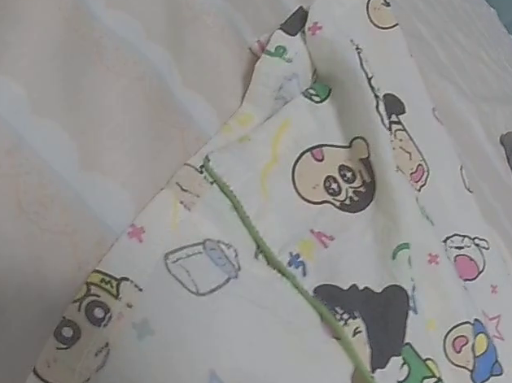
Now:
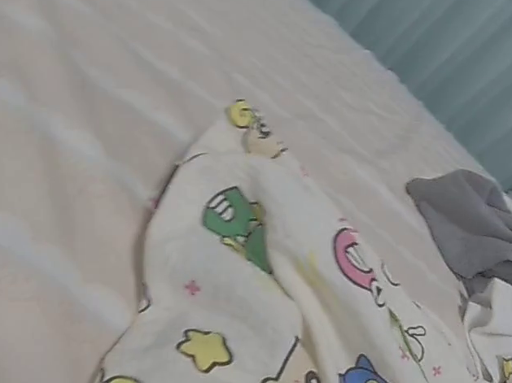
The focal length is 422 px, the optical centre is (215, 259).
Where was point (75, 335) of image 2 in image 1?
[166, 118]
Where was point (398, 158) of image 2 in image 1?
[500, 110]
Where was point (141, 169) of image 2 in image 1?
[251, 19]
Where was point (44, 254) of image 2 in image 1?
[152, 51]
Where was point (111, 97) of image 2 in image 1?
out of view
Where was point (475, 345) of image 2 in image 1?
out of view
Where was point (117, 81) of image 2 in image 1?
out of view
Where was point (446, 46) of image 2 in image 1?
out of view
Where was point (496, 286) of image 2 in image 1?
out of view
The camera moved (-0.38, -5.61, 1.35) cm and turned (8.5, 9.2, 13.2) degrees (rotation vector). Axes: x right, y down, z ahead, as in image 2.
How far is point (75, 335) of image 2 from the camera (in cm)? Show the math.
Same point in image 1: (166, 118)
Lens distortion: small
Corrected for the turn = (166, 118) rotated by (-8.5, -9.2, -13.2) degrees = (75, 203)
Parallax in y = 203 − 335 = -132 px
Pixels from centre = 203 − 259 = -56 px
Depth = (focal length × move down − pixels from centre × move ahead) / parallax = (422 × (-5.61) − (-56) × 1.35) / (-132) = (-2367.42 − (-75.6)) / (-132) = -2291.82 / (-132) = 17.4 cm
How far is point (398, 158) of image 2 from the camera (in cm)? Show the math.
Same point in image 1: (500, 110)
Lens distortion: too large to triangulate
Depth ≈ 56.7 cm
